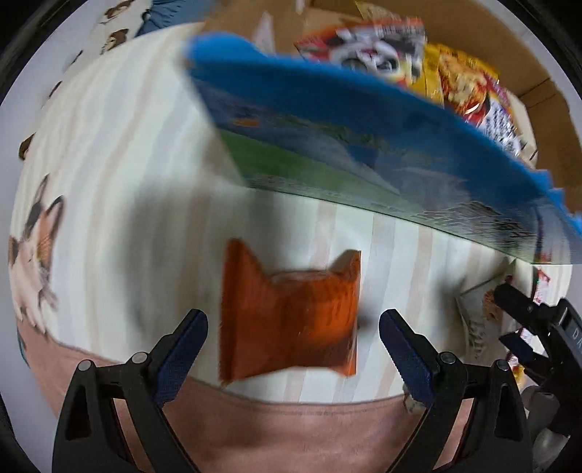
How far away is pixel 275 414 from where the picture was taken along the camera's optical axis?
5.03 inches

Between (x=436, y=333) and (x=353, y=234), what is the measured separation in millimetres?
101

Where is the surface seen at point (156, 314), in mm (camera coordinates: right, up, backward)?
(-87, -43, -120)

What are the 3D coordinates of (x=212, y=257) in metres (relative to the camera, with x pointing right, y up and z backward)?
(-0.045, -0.005, -0.122)

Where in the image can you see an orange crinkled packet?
(291, 312)

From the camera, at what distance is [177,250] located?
0.12m

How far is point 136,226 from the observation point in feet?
0.39

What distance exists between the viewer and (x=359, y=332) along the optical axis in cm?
12.7

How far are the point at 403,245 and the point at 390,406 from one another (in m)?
0.13

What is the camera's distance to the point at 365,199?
11.0 centimetres

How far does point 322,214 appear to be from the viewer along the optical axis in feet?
0.42

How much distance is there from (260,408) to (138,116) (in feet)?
0.76

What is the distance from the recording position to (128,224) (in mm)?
117

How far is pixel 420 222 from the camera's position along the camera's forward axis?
0.13m

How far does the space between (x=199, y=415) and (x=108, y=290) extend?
0.390ft
